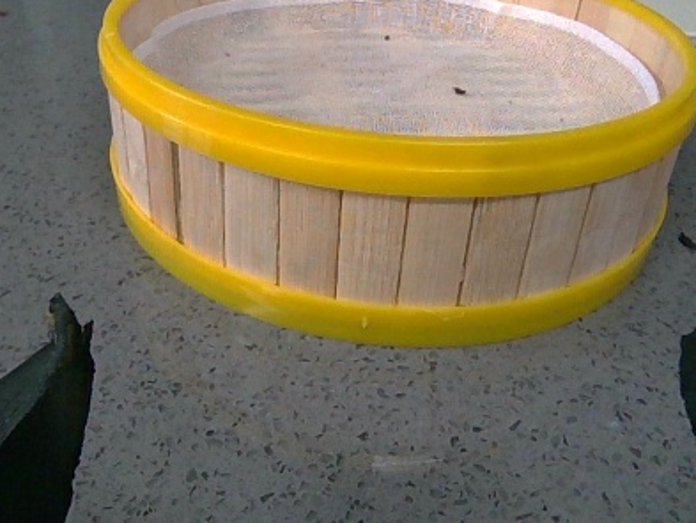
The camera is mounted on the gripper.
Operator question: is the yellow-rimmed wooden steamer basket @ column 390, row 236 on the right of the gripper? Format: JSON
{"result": true}
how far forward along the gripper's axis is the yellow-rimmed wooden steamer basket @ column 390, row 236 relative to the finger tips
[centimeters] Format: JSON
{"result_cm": 8.3}
